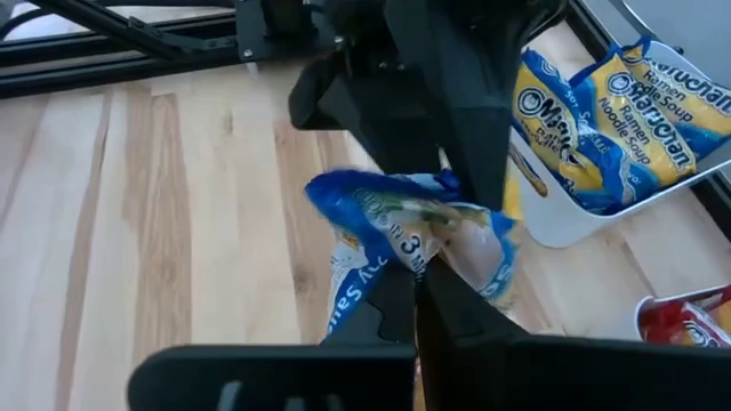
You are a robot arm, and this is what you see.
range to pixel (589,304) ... 31 centimetres
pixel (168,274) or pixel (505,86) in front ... Pixel (505,86)
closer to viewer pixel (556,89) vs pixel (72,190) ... Pixel (556,89)
